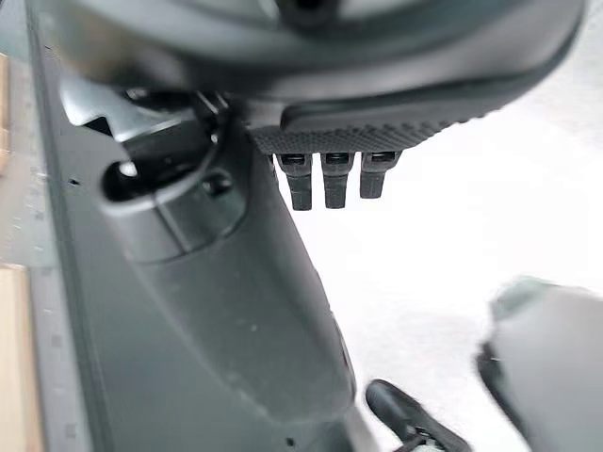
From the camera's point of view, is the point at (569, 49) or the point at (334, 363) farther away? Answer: the point at (334, 363)
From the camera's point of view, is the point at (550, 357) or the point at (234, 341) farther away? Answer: the point at (550, 357)
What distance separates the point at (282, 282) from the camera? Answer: 63 millimetres
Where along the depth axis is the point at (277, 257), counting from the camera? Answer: 62 millimetres
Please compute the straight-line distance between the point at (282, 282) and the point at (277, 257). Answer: 6 millimetres
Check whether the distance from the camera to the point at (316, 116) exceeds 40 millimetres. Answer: yes
